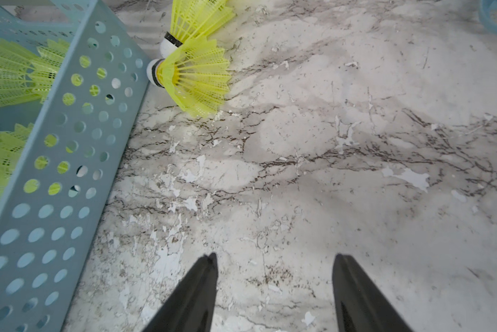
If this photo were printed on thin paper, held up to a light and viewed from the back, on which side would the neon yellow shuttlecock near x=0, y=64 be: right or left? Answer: right
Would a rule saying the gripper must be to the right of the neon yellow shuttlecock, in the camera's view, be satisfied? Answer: yes
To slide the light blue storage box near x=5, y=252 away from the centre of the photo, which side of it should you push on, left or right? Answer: right
